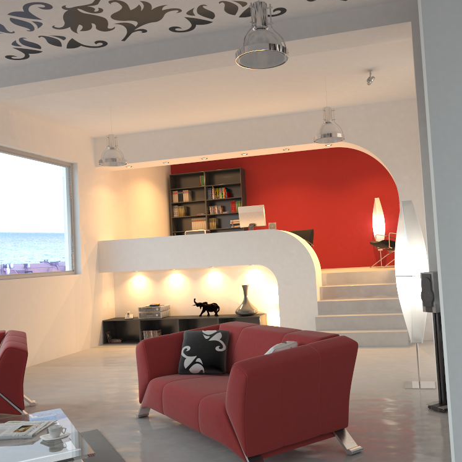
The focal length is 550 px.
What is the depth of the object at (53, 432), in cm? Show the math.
Edge pixels: (39, 437), (66, 428)
Actual size ≈ 16.9 cm
Size in pixels = √((66 - 39)² + (437 - 428)²) = 28 px
Distance from the camera = focal length · actual size / size in pixels = 550 · 16.9 / 28 = 332.0 cm
